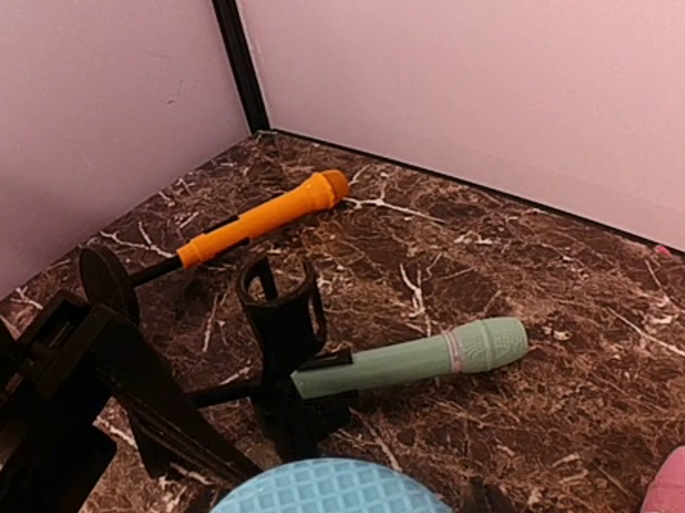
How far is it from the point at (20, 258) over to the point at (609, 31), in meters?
0.857 m.

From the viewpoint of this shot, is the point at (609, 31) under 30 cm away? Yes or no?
No.

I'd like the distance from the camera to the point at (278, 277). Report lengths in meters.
0.599 m.

